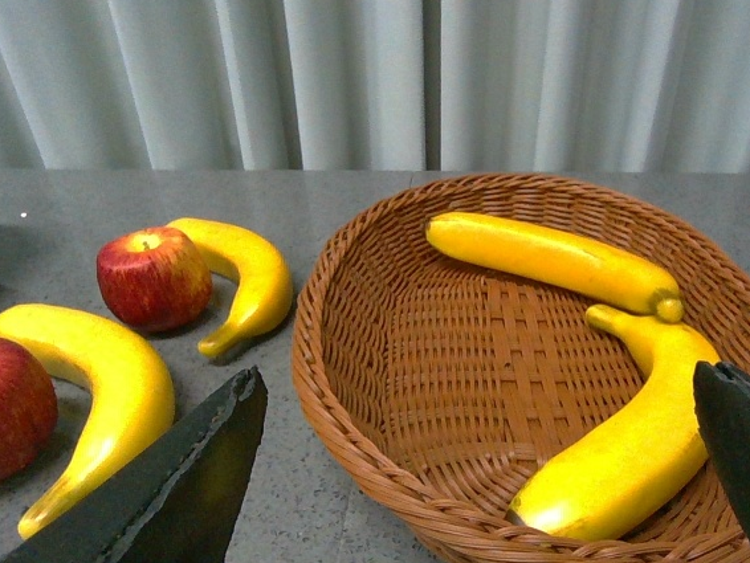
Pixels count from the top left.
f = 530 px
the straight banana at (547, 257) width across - 1.6 inches
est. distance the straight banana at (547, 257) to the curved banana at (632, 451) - 6.9 inches
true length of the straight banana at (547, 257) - 7.0 inches
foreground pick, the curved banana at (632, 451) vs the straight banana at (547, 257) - the curved banana
